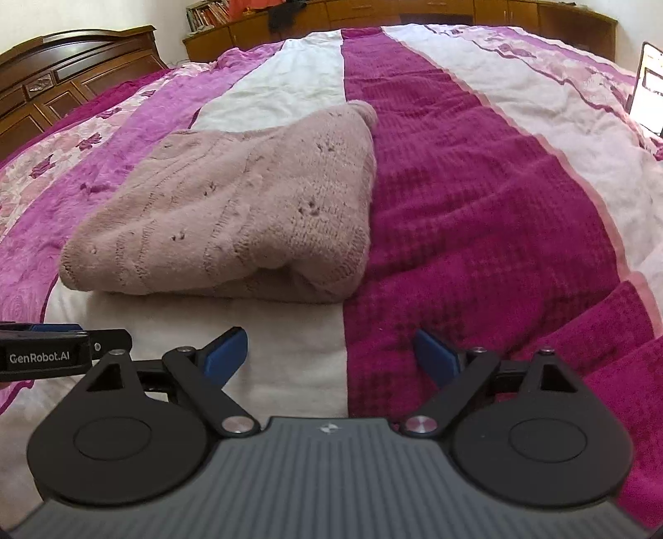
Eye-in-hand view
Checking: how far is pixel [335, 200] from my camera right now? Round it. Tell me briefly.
The distance between the lens and pixel [335, 200] is 15 cm.
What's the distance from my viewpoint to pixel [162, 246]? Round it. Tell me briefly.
In this image, the depth of pixel [162, 246] is roughly 16 cm.
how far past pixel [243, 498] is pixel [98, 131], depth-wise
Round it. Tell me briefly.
Depth-wise, pixel [98, 131] exceeds pixel [243, 498] by 65 cm.
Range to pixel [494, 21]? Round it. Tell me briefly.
The camera sees pixel [494, 21] at a depth of 159 cm.
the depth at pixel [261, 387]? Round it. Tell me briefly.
Measured from the camera, pixel [261, 387] is 15 cm away.
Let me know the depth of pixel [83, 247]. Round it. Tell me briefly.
Seen from the camera, pixel [83, 247] lies at a depth of 17 cm.
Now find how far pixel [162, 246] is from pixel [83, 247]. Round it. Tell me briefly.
The distance of pixel [83, 247] from pixel [162, 246] is about 7 cm.
